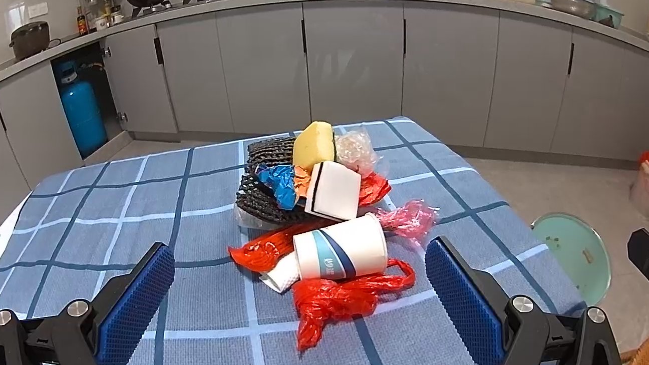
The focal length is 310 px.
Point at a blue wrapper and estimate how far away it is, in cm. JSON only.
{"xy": [279, 177], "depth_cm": 32.9}
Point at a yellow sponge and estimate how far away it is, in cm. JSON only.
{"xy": [313, 148], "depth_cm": 36.8}
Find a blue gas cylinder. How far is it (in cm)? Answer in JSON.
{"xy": [81, 110], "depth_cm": 154.9}
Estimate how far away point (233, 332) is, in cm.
27.4
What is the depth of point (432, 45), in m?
1.149
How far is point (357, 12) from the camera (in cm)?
117.1
